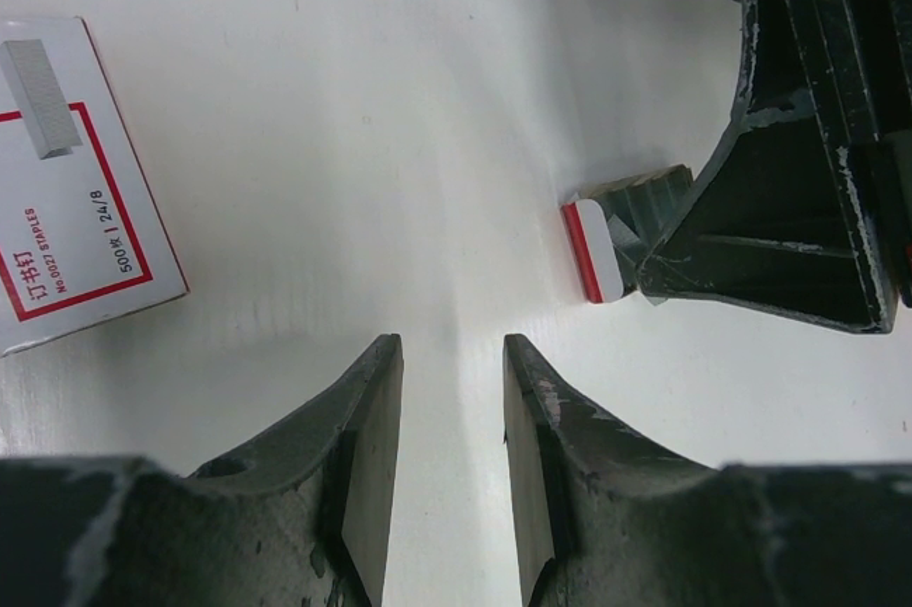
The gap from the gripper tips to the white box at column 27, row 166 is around 101 millimetres.
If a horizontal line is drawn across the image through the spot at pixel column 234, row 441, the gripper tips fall above it.
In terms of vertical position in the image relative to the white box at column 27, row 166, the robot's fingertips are further down.
